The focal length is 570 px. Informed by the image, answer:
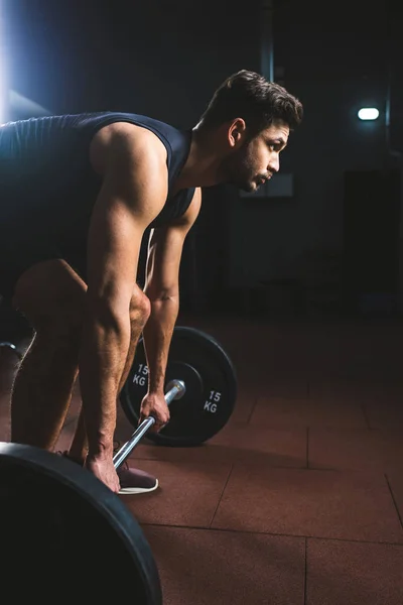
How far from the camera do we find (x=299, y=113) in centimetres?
116

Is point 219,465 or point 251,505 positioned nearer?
point 251,505

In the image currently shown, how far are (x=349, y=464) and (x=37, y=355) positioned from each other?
1004 millimetres

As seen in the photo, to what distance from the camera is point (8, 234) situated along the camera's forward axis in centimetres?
111

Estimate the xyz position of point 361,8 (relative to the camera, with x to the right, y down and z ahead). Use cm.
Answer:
(144, -265, 514)

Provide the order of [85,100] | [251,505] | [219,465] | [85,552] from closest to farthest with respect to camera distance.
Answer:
[85,552] → [251,505] → [219,465] → [85,100]

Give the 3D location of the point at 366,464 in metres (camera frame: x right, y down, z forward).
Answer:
(0.48, 0.47, 1.66)

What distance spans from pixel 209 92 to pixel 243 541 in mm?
4820

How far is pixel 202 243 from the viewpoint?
5164 millimetres

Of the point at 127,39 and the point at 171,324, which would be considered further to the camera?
the point at 127,39

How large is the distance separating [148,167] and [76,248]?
0.30m

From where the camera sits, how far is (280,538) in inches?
47.9

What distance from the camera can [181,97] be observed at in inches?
211

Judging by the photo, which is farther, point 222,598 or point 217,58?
point 217,58

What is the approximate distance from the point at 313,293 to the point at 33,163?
4.51 m

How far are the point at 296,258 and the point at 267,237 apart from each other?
349 millimetres

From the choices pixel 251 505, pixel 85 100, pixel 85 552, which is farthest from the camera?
pixel 85 100

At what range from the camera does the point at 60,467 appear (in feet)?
2.29

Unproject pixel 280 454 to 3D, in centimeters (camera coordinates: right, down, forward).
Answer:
(24, 47, 175)

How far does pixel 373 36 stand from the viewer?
5180mm

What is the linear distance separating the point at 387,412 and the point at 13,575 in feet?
5.61

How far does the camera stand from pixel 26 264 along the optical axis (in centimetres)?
112

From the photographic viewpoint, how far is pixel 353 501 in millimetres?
1409
